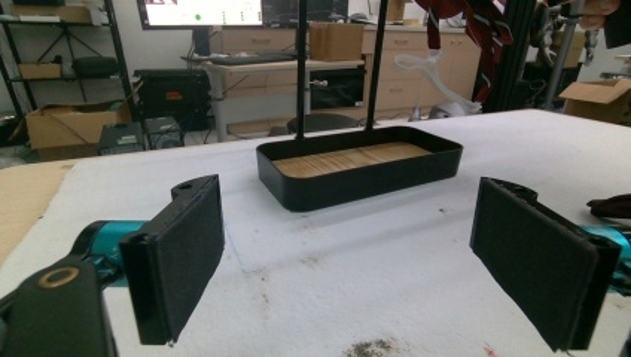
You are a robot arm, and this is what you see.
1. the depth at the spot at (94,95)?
252.2 cm.
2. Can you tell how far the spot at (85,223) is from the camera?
24.6 cm.
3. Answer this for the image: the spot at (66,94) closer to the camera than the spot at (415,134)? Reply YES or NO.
NO.
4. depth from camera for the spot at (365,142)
38.2 cm.
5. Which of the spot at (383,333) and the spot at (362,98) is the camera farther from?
The spot at (362,98).
